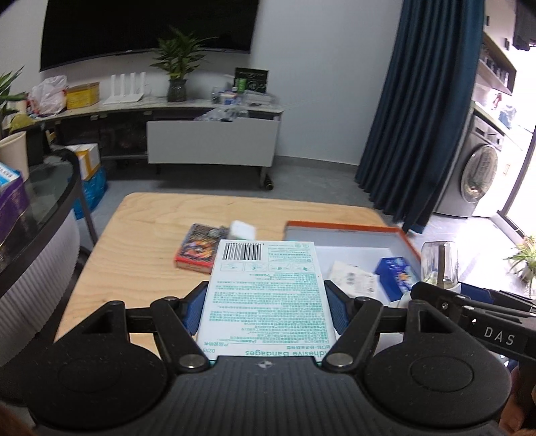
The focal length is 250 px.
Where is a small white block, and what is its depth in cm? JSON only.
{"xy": [242, 230], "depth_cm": 39.1}
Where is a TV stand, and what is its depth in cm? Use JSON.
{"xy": [211, 141], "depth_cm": 107.0}
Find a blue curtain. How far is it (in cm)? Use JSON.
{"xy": [426, 111], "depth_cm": 102.6}
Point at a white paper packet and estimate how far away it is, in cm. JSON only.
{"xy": [355, 278], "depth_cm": 34.2}
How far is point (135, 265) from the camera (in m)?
0.33
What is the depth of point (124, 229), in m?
0.39
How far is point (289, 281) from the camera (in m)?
0.13
